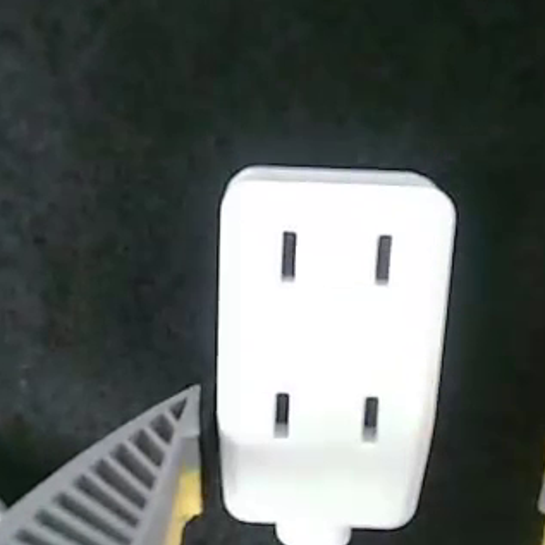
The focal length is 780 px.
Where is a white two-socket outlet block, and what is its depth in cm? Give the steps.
Location: (334, 257)
Endpoints: (219, 356), (440, 364)
Apparent size = sqrt((440 - 219)^2 + (364 - 356)^2) = 221 px
True size ≈ 3.0 cm
Depth = focal length * true size / apparent size = 780 * 3.0 / 221 = 10.6 cm
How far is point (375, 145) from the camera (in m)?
0.118
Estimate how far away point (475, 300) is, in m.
0.123
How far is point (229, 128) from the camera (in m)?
0.119
